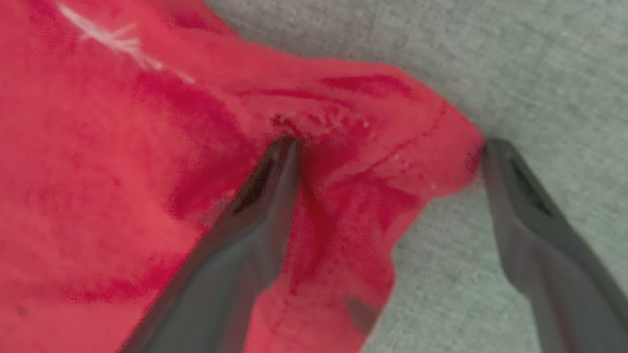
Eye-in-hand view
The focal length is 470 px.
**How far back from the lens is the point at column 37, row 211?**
11.7 cm

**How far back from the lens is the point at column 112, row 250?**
12.1 cm

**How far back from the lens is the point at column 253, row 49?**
8.9 cm

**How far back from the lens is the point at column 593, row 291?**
6.6 cm

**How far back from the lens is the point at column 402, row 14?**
8.4 cm

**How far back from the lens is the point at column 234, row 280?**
7.9 cm

